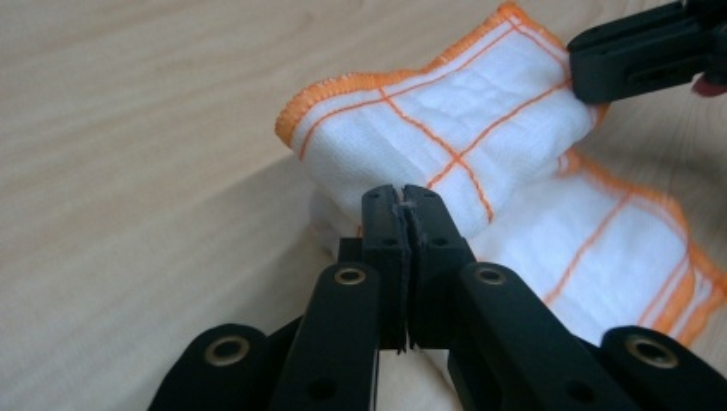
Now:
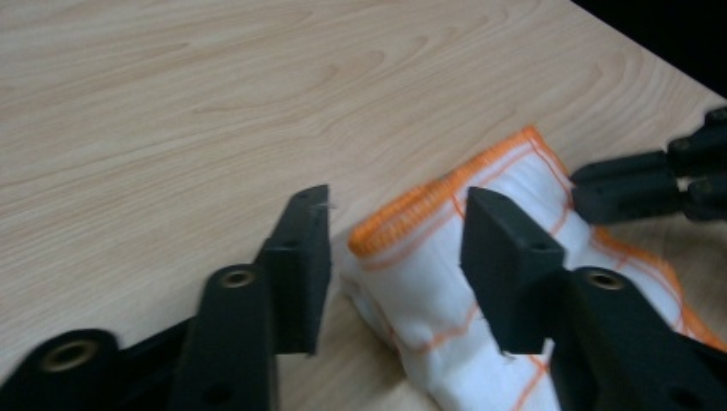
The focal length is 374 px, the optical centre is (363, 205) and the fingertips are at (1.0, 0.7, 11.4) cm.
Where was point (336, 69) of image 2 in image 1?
[312, 16]
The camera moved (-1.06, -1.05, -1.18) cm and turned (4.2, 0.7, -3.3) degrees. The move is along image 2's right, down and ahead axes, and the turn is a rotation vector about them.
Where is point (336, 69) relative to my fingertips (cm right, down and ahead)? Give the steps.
Same point in image 1: (312, 16)
Lens distortion: small
Without the rotation = (312, 16) rotated by (-4.2, -0.7, 3.3) degrees = (319, 46)
Shift in y = 46 - 69 = -23 px
Pixels from centre = 46 - 205 = -159 px
Depth = (focal length * move down - pixels from centre * move ahead) / shift = (374 * (-1.05) - (-159) * (-1.18)) / (-23) = (-392.7 - 187.62) / (-23) = -580.32 / (-23) = 25.2 cm
Right of the camera = (x - centre x) * depth / focal length = (336 - 363) * 25.2 / 374 = -1.8 cm
Down from the camera = (y - centre y) * depth / focal length = (69 - 205) * 25.2 / 374 = -9.2 cm
Offset = (right, down, depth) - fingertips = (-1.8, -9.2, 25.2) - (1.0, 0.7, 11.4) = (-2.8, -9.9, 13.8) cm
If I closed now, would that point be between the fingertips? no
